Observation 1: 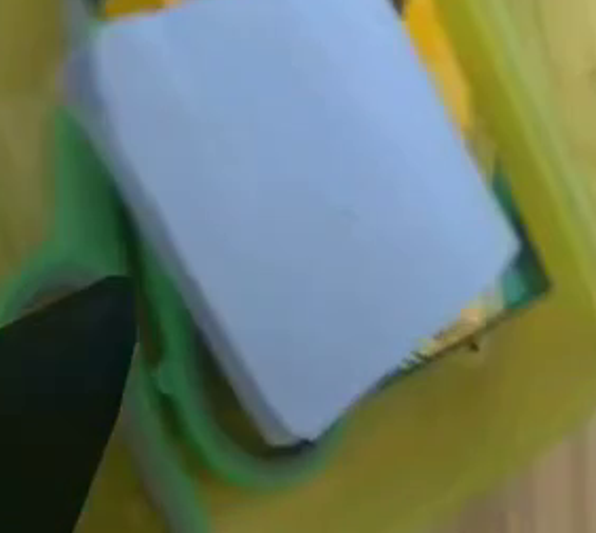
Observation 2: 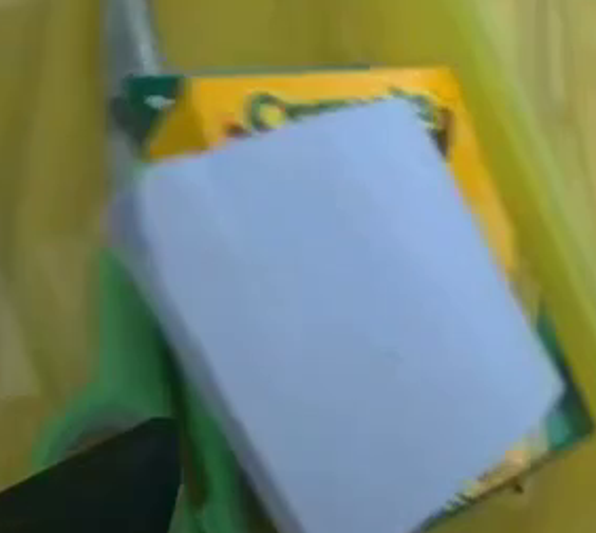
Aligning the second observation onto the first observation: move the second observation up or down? Up
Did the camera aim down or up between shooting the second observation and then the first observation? Down
